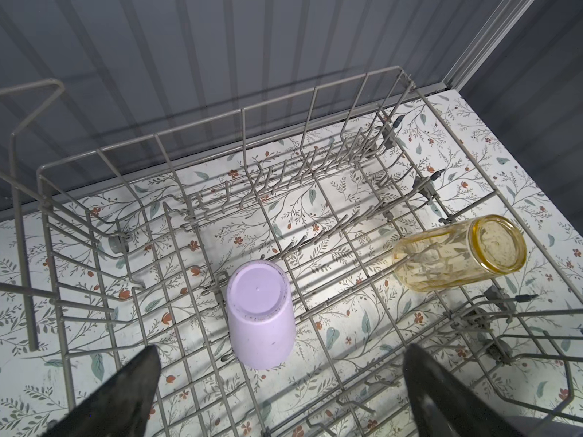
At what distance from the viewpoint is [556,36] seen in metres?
0.490

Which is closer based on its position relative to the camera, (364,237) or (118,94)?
(118,94)

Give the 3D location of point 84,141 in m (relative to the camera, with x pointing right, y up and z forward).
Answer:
(-0.321, 0.112, 0.364)

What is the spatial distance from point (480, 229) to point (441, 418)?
0.804 ft

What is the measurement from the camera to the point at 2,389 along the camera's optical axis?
11.61 inches

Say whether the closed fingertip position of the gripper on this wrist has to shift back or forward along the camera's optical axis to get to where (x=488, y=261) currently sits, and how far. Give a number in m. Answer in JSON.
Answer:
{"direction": "forward", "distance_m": 0.164}

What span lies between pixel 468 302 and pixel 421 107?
424mm

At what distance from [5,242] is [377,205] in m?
0.608

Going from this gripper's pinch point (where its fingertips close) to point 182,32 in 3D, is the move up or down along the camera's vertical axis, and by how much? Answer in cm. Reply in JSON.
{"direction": "up", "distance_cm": 27.2}

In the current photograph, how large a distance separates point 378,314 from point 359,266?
0.247 feet

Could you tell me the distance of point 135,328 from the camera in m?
0.341

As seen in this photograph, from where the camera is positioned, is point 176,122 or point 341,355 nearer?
point 341,355

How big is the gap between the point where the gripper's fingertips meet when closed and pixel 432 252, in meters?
0.283

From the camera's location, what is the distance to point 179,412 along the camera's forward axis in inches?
12.23

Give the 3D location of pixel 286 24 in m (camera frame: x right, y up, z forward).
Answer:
(-0.007, 0.266, 0.357)

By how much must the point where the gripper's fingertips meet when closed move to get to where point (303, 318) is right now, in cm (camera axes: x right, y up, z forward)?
(2.2, -9.2, 27.8)

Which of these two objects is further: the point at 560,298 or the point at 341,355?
the point at 560,298

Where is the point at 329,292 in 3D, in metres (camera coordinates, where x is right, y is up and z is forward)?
(0.060, -0.112, 0.396)

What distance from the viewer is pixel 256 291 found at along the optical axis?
0.223 meters

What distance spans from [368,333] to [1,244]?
582 millimetres

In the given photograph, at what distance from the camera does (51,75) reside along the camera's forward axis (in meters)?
0.280

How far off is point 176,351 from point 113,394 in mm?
318

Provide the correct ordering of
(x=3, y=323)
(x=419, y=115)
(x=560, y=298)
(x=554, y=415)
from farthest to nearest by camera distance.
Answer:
(x=419, y=115) → (x=560, y=298) → (x=3, y=323) → (x=554, y=415)

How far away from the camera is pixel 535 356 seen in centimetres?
34.1

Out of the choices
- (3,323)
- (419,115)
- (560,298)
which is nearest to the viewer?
(3,323)

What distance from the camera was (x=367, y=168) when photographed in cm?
50.4

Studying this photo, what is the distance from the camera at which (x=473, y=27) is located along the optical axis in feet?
1.790
